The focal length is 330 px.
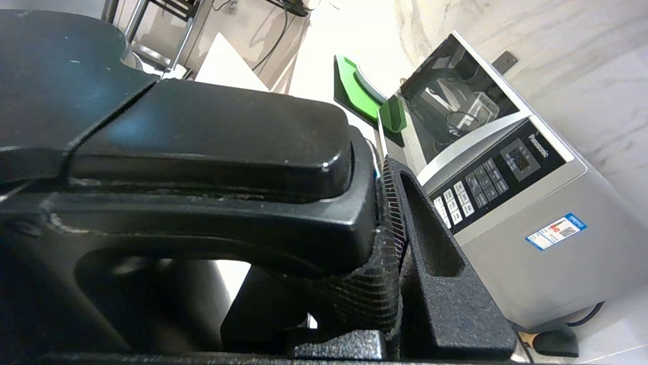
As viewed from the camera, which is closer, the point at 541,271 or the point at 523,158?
the point at 523,158

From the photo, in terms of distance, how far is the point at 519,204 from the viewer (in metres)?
0.401

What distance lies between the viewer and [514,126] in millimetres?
439

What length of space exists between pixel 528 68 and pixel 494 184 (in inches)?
30.40

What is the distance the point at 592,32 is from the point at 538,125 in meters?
0.714

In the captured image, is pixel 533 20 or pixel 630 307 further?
pixel 533 20

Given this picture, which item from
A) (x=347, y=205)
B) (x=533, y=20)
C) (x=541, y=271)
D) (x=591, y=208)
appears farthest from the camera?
(x=533, y=20)

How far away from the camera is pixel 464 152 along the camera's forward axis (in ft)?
1.567

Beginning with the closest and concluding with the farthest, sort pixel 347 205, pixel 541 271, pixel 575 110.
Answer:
pixel 347 205, pixel 541 271, pixel 575 110

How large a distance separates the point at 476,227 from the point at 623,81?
2.099ft

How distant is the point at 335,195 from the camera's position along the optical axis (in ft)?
0.204

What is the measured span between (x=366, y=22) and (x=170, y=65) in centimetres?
82.3

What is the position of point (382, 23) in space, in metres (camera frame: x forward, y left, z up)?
(1.384, -0.245, 0.692)

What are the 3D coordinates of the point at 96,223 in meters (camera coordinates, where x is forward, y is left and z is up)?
(0.056, 0.040, -0.007)

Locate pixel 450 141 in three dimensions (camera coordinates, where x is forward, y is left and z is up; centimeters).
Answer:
(53.3, -20.6, 7.1)

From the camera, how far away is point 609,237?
428 millimetres

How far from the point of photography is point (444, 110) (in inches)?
23.40

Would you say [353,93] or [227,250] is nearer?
[227,250]

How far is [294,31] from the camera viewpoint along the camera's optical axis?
1.270 m

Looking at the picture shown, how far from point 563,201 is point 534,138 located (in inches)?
3.28

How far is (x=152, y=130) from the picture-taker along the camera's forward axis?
0.200 ft

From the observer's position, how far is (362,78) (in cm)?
90.1

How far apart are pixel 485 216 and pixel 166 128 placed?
0.436 metres
